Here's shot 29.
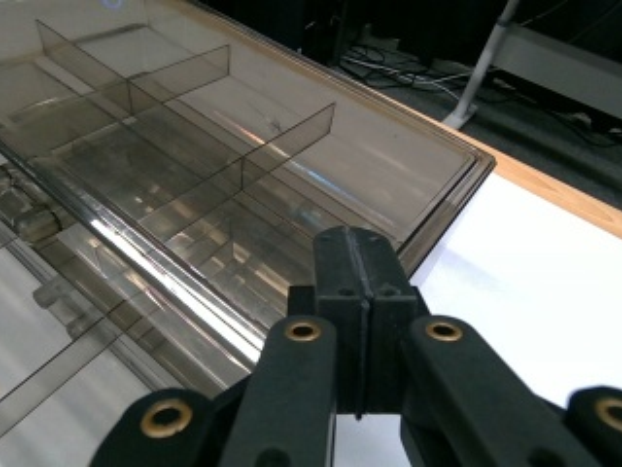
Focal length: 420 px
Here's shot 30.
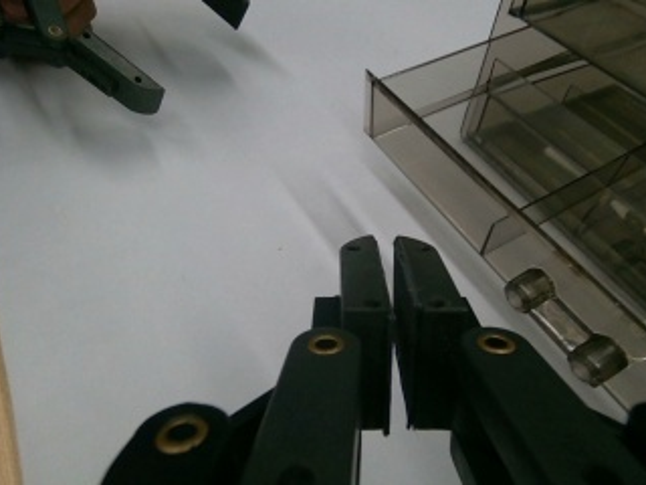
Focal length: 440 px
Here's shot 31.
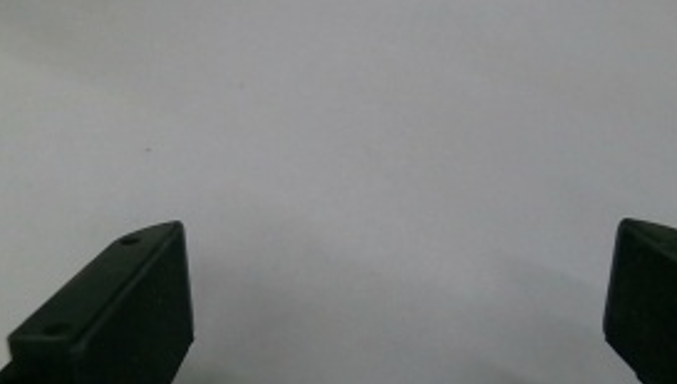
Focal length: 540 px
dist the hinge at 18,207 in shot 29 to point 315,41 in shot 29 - 1.651 metres
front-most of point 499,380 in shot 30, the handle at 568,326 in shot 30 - point 499,380 in shot 30
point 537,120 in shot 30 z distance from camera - 0.188 metres
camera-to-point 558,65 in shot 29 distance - 1.406 metres
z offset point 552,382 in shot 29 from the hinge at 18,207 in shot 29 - 0.086 metres
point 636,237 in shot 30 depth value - 0.163 metres
